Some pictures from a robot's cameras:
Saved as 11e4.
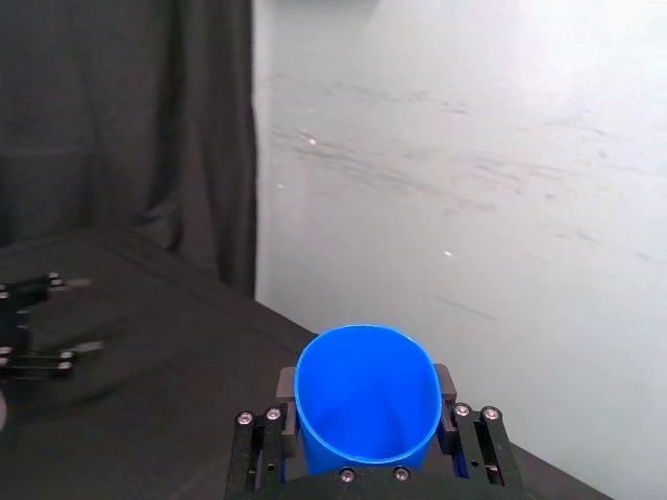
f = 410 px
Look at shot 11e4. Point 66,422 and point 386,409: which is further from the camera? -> Point 66,422.
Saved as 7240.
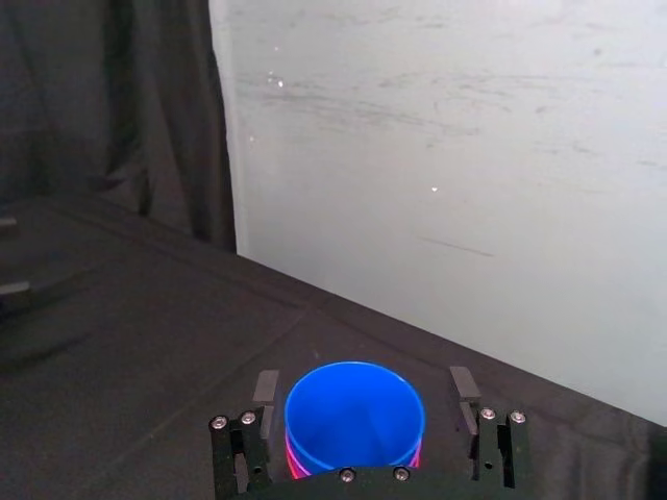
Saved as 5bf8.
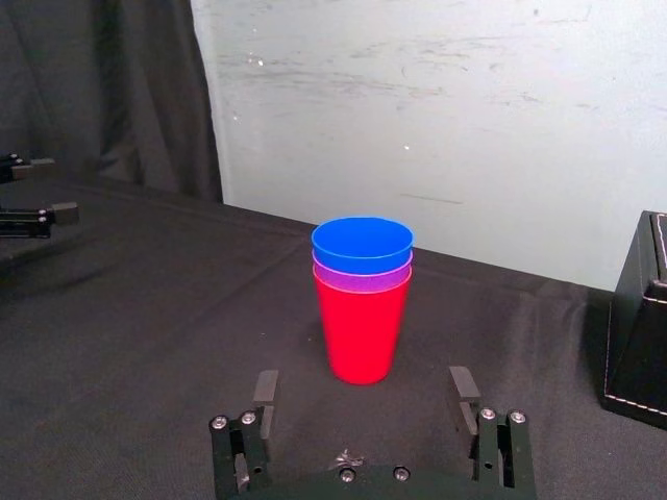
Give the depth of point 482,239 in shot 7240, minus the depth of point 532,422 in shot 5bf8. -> 385 mm.
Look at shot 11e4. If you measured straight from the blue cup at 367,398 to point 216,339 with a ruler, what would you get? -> About 368 mm.
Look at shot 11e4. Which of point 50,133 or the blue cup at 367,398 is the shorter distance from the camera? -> The blue cup at 367,398.
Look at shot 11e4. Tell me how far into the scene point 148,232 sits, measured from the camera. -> About 854 mm.
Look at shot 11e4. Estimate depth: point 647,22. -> About 476 mm.
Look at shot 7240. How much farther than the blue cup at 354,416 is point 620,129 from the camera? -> About 260 mm.
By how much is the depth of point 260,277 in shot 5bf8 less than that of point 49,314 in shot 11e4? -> 113 mm.
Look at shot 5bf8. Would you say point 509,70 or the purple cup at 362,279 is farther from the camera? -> Point 509,70.
